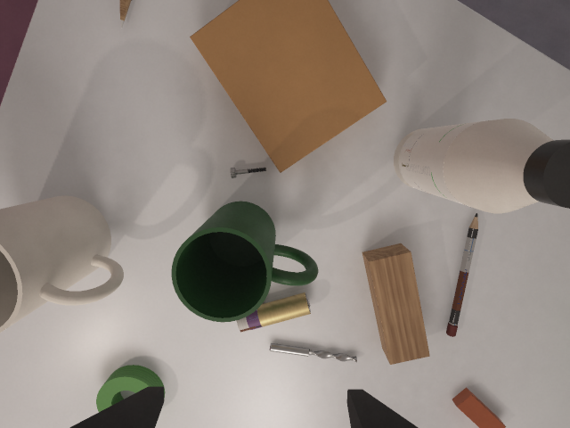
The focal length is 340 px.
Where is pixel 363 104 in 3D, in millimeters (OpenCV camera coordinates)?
(63, -87, 274)

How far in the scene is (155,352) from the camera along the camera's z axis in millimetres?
356

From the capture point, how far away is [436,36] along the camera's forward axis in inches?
11.69

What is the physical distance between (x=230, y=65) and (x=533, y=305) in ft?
1.200

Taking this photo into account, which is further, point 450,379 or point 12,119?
point 450,379

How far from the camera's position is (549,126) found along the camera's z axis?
1.022 feet

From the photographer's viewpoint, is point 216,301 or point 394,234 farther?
point 394,234

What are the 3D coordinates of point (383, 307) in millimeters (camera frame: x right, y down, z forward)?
(90, 85, 315)

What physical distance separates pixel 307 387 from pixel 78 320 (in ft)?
0.804

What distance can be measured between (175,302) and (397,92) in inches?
11.44

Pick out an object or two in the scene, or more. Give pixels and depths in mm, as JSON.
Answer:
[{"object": "bolt", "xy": [245, 171], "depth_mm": 313}, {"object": "block", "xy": [396, 303], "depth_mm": 315}, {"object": "mug", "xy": [233, 264], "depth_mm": 333}, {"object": "battery", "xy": [276, 312], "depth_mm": 325}, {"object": "box", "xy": [289, 73], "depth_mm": 270}, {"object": "bottle", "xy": [486, 165], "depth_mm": 183}]

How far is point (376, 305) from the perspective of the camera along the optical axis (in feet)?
1.065

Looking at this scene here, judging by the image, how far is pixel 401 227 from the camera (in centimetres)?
33.0

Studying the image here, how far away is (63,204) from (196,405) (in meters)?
0.243

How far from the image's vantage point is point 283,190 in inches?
12.72

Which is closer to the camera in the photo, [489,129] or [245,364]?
[489,129]

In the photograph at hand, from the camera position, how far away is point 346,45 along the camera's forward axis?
266 millimetres

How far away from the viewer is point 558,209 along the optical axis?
1.071ft
